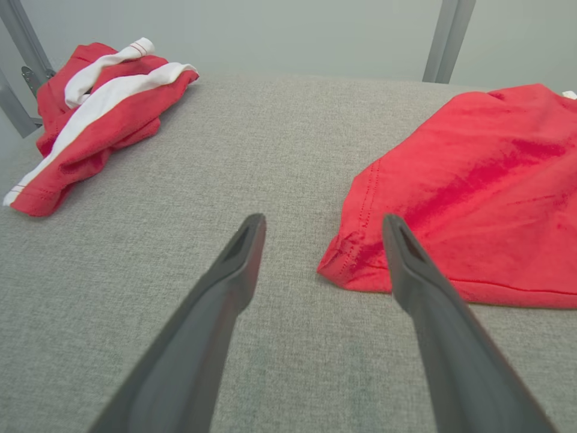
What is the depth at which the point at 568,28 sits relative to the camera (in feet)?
1.69

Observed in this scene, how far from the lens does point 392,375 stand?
14.0cm

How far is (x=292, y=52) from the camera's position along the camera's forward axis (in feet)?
2.13

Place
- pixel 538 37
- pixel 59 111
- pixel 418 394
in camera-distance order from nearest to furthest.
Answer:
1. pixel 418 394
2. pixel 59 111
3. pixel 538 37

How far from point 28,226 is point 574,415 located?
33.4 centimetres

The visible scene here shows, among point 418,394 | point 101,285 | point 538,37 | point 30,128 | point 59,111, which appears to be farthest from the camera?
point 30,128

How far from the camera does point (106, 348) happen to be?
15.6cm

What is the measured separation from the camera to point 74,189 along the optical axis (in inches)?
9.07

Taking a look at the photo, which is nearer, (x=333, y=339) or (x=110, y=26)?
(x=333, y=339)

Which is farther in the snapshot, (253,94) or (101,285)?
(253,94)

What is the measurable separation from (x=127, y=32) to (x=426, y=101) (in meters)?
0.68

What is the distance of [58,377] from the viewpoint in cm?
14.9

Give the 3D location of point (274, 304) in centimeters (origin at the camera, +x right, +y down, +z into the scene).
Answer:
(-0.7, 4.8, 16.5)

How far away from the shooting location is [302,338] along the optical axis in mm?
153

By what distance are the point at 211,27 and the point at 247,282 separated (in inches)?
27.78

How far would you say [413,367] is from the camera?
0.462 feet

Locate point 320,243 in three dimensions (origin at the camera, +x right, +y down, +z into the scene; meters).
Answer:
(0.020, 0.017, 0.188)

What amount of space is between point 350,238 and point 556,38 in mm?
747

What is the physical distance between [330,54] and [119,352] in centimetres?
67.6

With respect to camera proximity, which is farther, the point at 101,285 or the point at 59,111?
the point at 59,111

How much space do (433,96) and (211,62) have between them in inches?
21.39

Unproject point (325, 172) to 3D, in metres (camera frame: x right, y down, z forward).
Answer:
(0.030, -0.035, 0.232)

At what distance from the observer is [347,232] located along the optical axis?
0.16m
